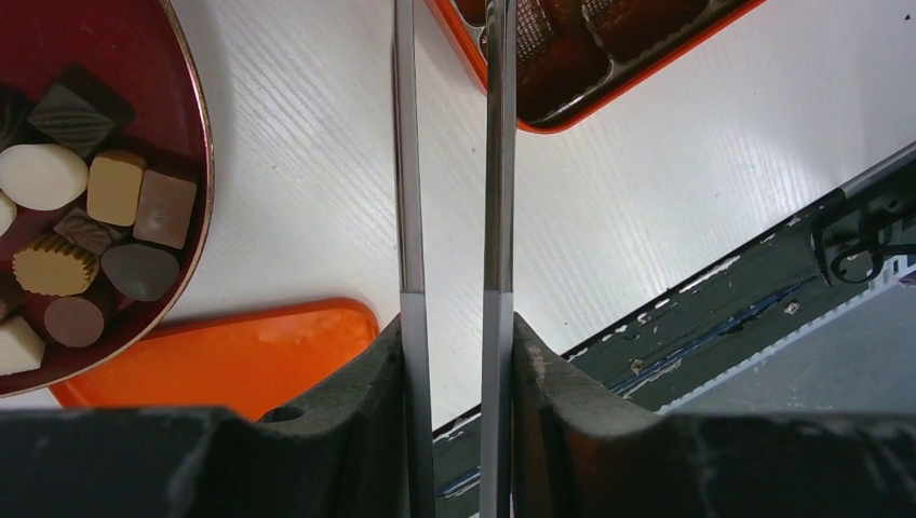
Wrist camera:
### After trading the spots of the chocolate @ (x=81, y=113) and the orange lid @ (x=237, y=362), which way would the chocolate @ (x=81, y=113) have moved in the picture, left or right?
right

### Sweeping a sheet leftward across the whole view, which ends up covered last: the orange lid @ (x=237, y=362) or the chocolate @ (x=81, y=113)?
the chocolate

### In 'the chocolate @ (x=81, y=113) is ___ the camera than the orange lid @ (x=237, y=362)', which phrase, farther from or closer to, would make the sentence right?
closer to

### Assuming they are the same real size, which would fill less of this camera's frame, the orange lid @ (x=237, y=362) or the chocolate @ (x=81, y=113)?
the orange lid

